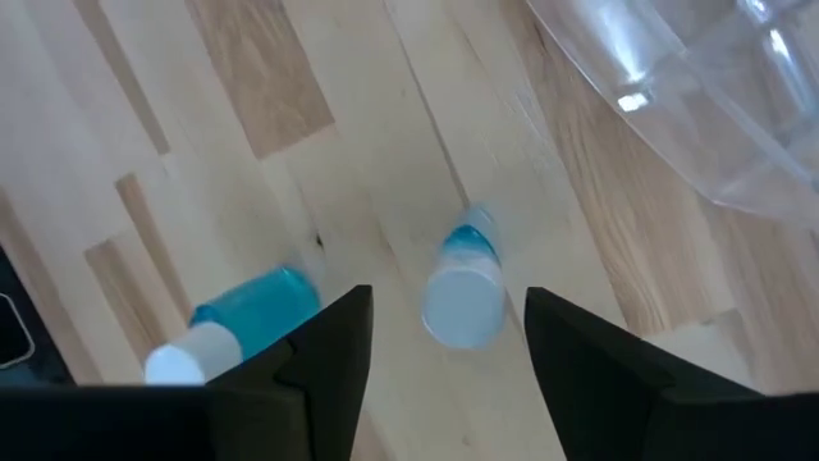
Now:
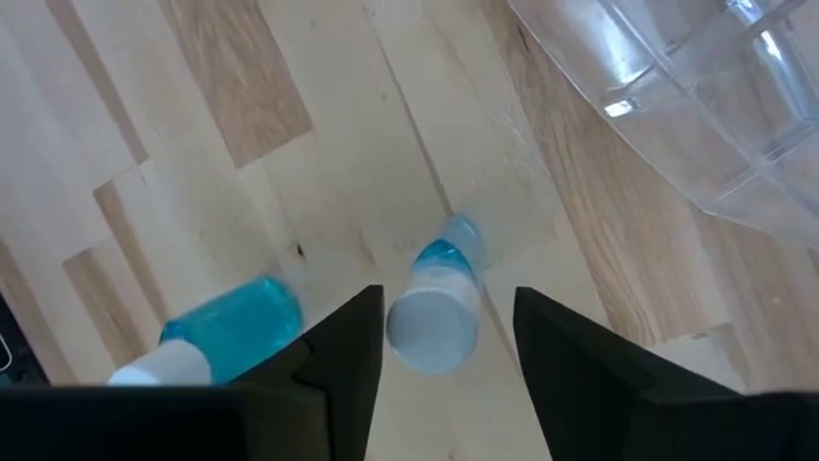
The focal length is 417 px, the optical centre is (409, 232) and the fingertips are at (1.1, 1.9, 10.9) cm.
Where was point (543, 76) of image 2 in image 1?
[558, 71]
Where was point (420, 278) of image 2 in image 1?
[448, 260]
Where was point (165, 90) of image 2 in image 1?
[188, 84]
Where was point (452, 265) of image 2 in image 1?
[477, 248]
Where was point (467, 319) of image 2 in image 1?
[495, 296]
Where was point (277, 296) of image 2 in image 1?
[296, 284]
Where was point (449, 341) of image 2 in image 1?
[477, 317]
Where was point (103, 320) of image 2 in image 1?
[123, 310]
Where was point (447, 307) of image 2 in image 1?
[475, 285]
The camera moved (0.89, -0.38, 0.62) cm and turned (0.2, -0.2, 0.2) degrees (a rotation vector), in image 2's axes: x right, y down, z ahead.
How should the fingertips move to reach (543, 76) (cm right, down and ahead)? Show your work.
In image 1: (558, 71)
Lens distortion: small
With the camera's turn undone = (558, 71) rotated by (-0.2, 0.2, -0.2) degrees = (559, 72)
Shift in x = 559 − 543 = 16 px
Pixels from centre = 559 − 409 = 150 px
Depth = (focal length × move right − pixels from centre × move ahead) / shift = (417 × 0.89 − 150 × 0.62) / 16 = (371.13 − 93) / 16 = 278.13 / 16 = 17.4 cm
Right of the camera = (x − centre x) × depth / focal length = (543 − 409) × 17.4 / 417 = 5.6 cm
Down from the camera = (y − centre y) × depth / focal length = (76 − 232) × 17.4 / 417 = -6.5 cm
From the fingertips = (right, down, depth) − fingertips = (5.6, -6.5, 17.4) − (1.1, 1.9, 10.9) = (4.5, -8.4, 6.5) cm
Would the fingertips close on that exact spot? no
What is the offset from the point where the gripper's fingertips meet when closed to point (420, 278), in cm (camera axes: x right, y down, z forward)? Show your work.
In image 1: (448, 260)
Lens distortion: small
With the camera's turn undone = (448, 260) rotated by (-0.2, 0.2, -0.2) degrees = (450, 261)
Shift in x = 450 − 420 = 30 px
Pixels from centre = 450 − 409 = 41 px
Depth = (focal length × move right − pixels from centre × move ahead) / shift = (417 × 0.89 − 41 × 0.62) / 30 = (371.13 − 25.42) / 30 = 345.71 / 30 = 11.5 cm
Right of the camera = (x − centre x) × depth / focal length = (420 − 409) × 11.5 / 417 = 0.3 cm
Down from the camera = (y − centre y) × depth / focal length = (278 − 232) × 11.5 / 417 = 1.3 cm
From the fingertips = (right, down, depth) − fingertips = (0.3, 1.3, 11.5) − (1.1, 1.9, 10.9) = (-0.8, -0.6, 0.6) cm
Would the fingertips close on that exact spot? maybe
